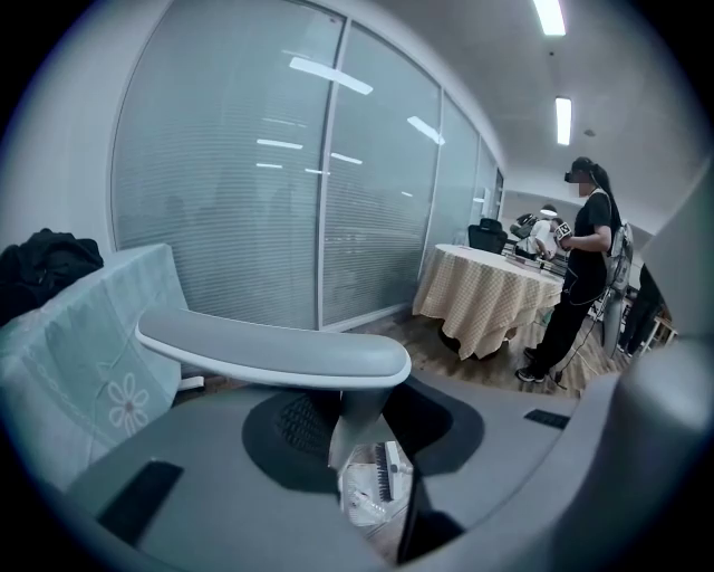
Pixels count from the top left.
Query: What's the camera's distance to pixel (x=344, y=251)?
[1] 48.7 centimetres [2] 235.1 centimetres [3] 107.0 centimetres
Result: 3
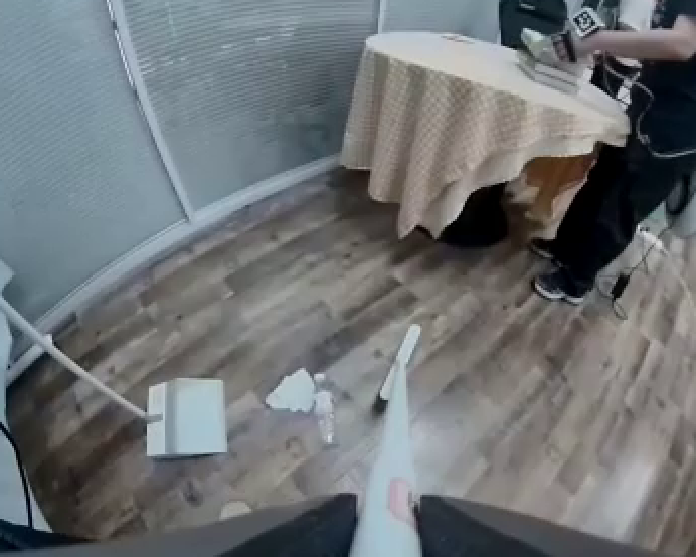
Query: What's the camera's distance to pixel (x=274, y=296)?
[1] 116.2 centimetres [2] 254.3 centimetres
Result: 1
